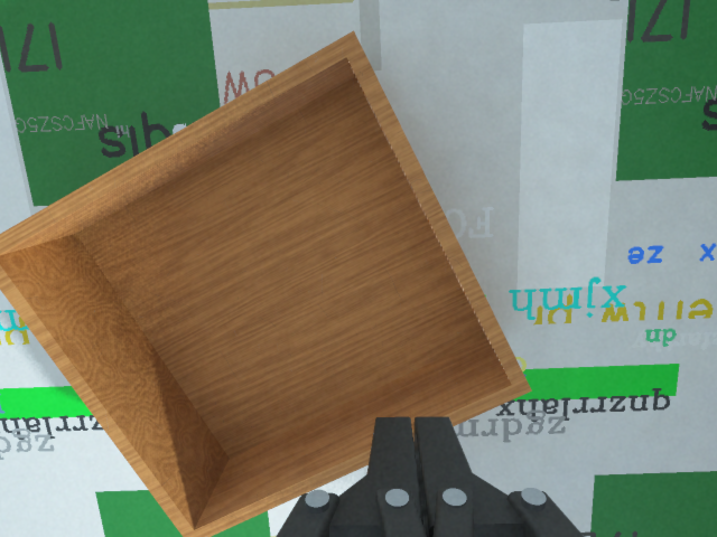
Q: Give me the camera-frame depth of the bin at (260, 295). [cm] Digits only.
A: 26.4
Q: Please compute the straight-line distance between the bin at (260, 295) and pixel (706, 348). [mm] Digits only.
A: 243
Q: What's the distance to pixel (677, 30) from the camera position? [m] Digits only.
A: 0.224
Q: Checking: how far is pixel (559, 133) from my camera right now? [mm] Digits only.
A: 238
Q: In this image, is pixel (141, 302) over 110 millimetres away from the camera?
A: Yes.
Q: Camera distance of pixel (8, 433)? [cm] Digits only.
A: 29.5
